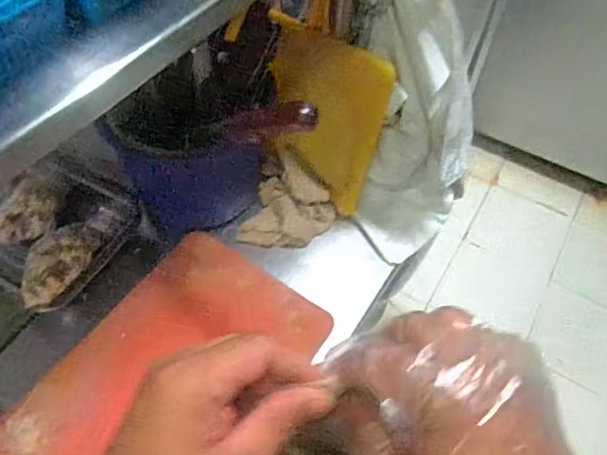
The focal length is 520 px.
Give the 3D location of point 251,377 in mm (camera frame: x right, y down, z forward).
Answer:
(-24, 69, 240)

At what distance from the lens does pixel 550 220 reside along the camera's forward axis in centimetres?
178.5

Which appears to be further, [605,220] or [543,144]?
[543,144]

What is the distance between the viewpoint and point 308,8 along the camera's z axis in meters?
0.60

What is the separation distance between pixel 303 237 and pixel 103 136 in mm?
284

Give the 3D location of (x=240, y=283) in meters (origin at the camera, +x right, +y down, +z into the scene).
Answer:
(-0.079, 0.071, 0.655)

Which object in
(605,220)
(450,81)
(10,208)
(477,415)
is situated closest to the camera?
(477,415)

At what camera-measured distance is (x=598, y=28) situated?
5.476 ft

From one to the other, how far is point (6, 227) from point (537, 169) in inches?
66.66

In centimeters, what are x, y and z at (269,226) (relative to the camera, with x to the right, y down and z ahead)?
(-4.7, -0.1, 70.9)

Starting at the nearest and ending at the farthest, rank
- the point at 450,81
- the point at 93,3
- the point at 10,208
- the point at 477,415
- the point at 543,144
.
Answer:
the point at 477,415, the point at 93,3, the point at 450,81, the point at 10,208, the point at 543,144

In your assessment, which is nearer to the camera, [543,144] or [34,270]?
[34,270]

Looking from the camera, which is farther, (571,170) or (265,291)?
(571,170)

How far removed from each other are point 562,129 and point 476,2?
63.4 cm

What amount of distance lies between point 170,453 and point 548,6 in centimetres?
199.1

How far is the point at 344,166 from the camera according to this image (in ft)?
2.28

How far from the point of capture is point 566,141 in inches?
72.64

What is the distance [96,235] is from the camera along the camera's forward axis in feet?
2.10

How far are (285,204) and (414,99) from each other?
0.22 m

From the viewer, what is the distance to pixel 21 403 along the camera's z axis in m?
0.57

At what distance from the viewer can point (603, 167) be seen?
1.72 m

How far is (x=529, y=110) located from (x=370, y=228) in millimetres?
1520

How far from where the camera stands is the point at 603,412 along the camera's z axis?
55.80 inches
